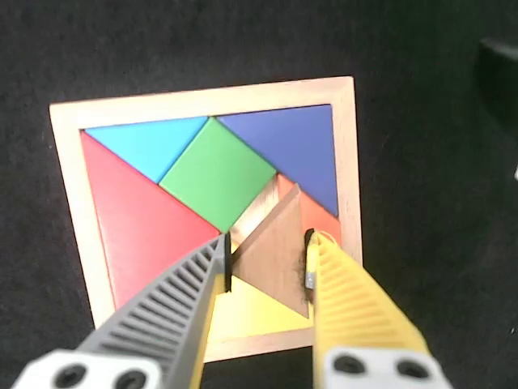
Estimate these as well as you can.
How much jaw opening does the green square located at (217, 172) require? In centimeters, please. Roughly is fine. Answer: 4 cm
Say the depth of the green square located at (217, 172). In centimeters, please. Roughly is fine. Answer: 16 cm
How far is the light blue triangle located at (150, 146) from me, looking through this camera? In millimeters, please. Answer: 151 mm
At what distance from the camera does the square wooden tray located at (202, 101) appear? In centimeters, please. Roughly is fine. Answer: 15 cm
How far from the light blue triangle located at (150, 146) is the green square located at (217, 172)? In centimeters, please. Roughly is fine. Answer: 3 cm
